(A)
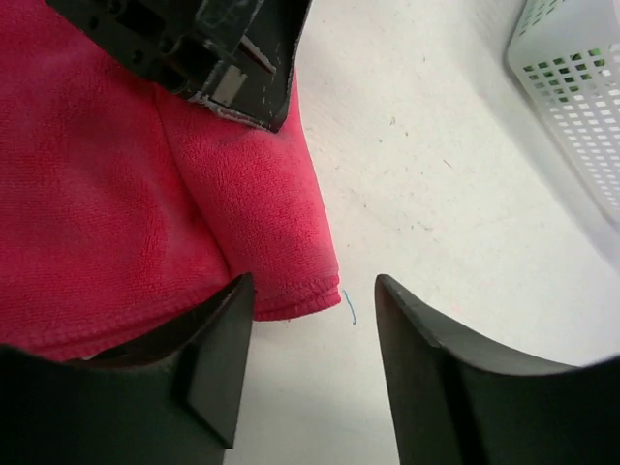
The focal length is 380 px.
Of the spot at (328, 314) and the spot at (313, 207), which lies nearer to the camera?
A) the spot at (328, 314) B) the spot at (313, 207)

B

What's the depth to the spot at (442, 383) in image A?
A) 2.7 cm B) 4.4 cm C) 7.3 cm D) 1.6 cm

C

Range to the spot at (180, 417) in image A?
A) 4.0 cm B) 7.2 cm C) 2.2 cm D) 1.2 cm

B

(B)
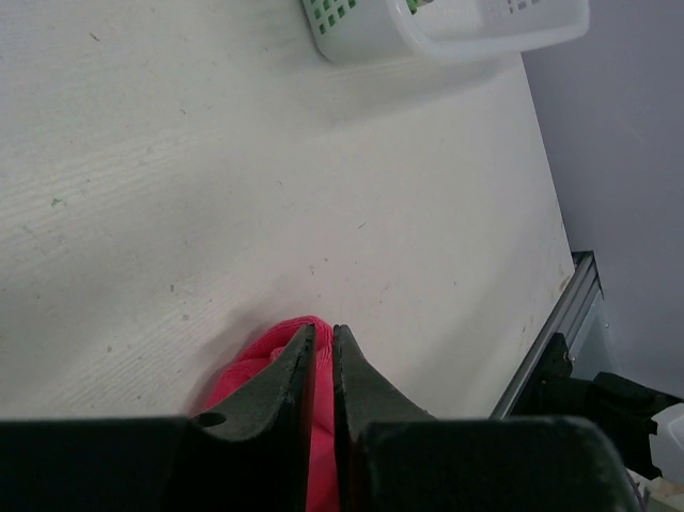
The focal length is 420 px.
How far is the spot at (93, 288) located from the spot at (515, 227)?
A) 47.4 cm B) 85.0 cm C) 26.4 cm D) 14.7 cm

A

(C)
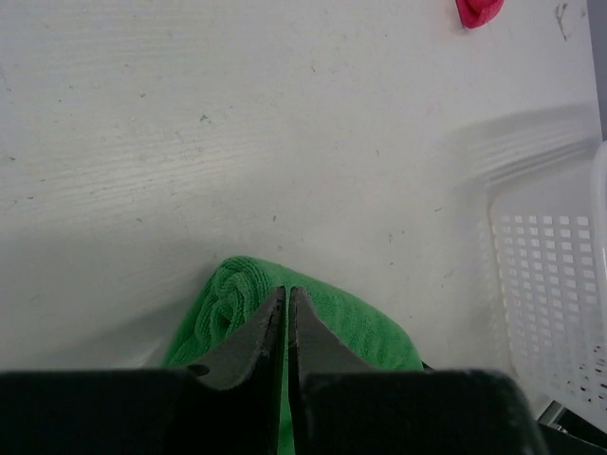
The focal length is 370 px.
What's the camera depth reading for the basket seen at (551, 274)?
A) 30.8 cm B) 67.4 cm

A

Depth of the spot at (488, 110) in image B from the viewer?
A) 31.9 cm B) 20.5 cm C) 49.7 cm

C

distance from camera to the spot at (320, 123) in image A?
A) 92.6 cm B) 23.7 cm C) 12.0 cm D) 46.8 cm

B

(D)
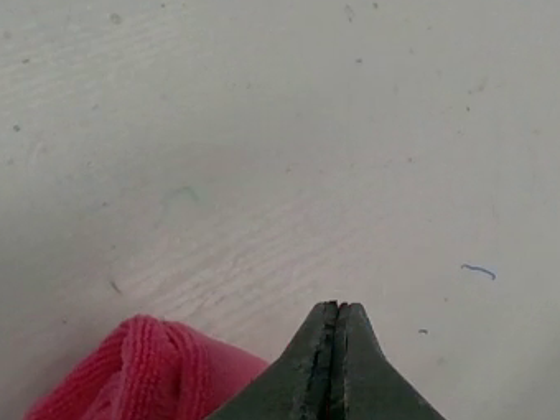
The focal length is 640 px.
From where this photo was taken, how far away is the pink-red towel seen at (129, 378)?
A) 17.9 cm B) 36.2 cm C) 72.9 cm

A

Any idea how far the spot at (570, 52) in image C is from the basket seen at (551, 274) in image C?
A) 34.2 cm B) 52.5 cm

A

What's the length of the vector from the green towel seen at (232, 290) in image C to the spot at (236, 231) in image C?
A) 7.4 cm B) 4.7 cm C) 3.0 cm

B

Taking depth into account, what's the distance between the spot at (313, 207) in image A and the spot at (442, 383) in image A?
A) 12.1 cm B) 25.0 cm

A

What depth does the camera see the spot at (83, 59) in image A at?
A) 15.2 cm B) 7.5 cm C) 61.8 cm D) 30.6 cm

A

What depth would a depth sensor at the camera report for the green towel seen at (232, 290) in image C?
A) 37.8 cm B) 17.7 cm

B

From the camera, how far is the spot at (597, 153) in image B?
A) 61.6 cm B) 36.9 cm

A

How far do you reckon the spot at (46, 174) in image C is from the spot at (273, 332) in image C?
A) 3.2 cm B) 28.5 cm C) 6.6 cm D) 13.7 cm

D

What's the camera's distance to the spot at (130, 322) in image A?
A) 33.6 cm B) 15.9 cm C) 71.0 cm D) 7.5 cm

B

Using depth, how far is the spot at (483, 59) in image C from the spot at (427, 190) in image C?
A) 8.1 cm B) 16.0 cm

B

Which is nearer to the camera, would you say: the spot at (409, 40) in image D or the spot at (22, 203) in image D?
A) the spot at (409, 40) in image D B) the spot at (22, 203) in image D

B

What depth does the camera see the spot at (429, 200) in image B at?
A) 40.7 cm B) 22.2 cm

A

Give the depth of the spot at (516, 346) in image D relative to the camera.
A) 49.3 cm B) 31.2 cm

B

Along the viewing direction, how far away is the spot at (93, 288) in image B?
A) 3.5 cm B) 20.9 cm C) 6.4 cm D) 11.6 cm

B

